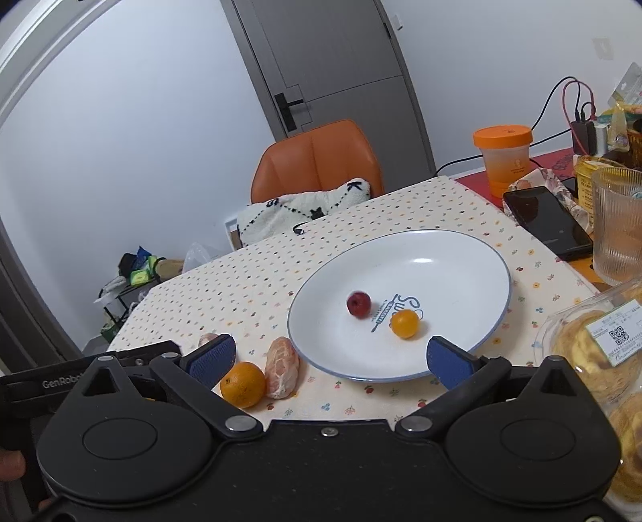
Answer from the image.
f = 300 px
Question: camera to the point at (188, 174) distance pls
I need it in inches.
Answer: About 64.5 inches from the camera.

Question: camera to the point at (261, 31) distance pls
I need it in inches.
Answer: About 50.7 inches from the camera.

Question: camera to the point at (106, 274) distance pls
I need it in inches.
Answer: About 72.6 inches from the camera.

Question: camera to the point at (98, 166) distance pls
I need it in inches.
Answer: About 58.9 inches from the camera.

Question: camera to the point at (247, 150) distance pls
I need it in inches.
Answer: About 64.0 inches from the camera.

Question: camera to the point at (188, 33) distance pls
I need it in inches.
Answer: About 48.2 inches from the camera.

